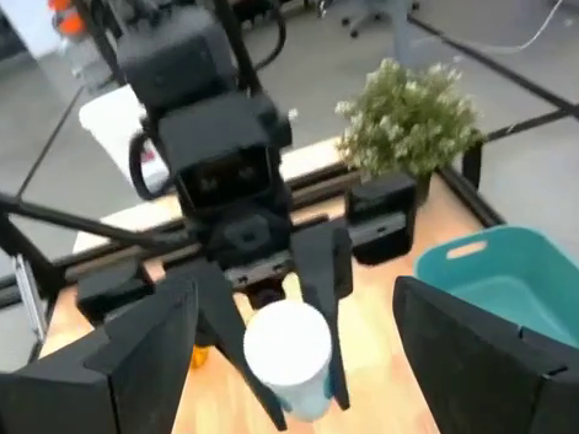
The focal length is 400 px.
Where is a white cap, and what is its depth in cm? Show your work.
Pixel: (288, 333)
Endpoints: (244, 343), (331, 343)
Apparent size = 331 − 244 = 87 px
Physical size ≈ 2.6 cm
Distance from the camera = focal length × physical size / apparent size = 400 × 2.6 / 87 = 12.0 cm
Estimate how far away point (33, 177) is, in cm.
327.6
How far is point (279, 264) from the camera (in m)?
0.215
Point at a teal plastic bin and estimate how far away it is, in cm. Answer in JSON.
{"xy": [502, 268], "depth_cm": 47.9}
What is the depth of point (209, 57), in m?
0.215
